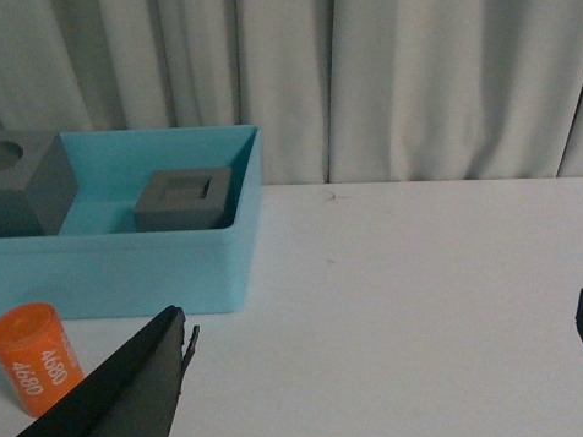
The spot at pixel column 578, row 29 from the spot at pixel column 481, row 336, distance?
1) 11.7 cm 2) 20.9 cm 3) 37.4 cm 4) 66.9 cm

3

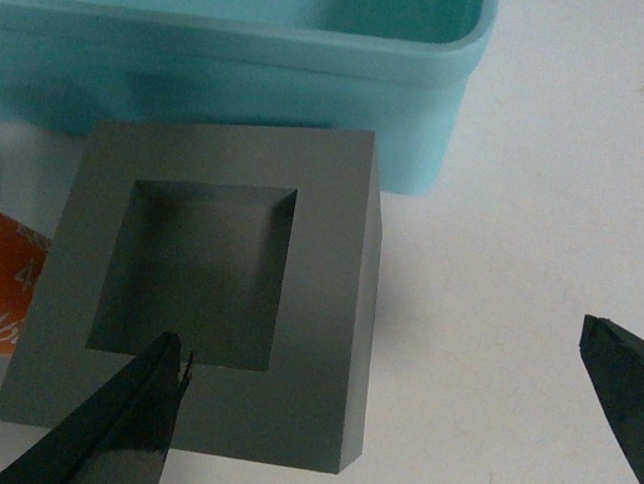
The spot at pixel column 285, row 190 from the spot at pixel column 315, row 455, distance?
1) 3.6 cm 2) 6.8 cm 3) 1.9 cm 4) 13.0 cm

2

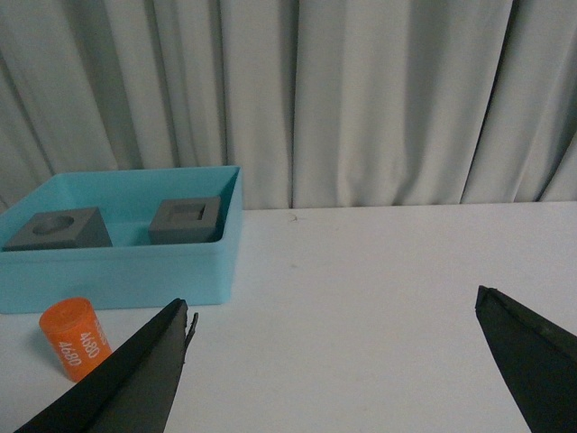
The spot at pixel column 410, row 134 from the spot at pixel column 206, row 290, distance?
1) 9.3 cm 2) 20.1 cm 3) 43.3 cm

3

